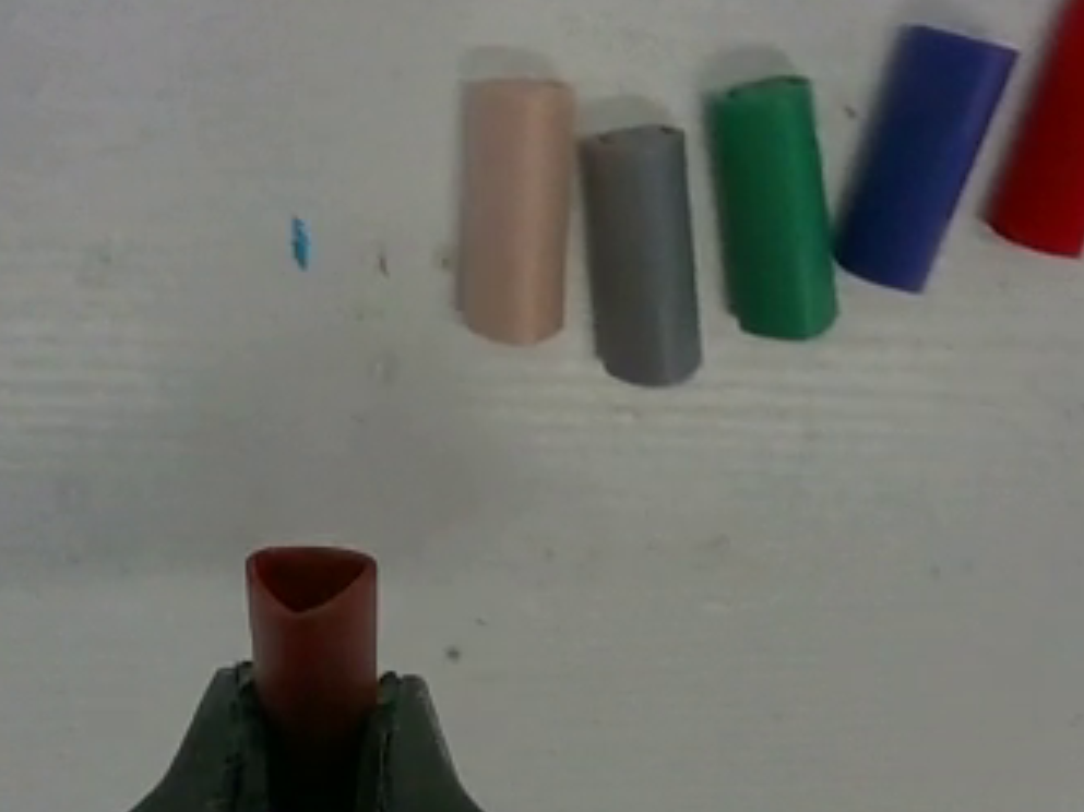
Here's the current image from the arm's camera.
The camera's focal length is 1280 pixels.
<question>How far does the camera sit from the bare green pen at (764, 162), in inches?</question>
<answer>Its depth is about 5.9 in.</answer>
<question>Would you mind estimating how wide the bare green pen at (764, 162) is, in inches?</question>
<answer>Around 0.5 in across.</answer>
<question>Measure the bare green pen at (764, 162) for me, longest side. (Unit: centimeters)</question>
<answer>3.1 cm, roughly.</answer>
